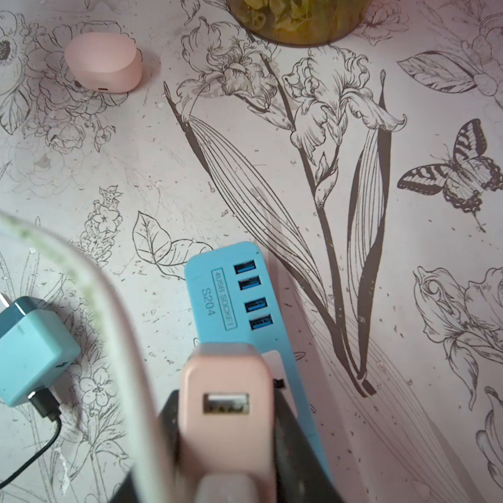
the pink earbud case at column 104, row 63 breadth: 6.1 centimeters.
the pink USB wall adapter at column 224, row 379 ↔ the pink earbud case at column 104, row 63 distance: 24.7 centimeters.
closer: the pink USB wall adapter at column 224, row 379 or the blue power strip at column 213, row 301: The pink USB wall adapter.
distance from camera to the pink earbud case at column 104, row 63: 22.7 centimeters.
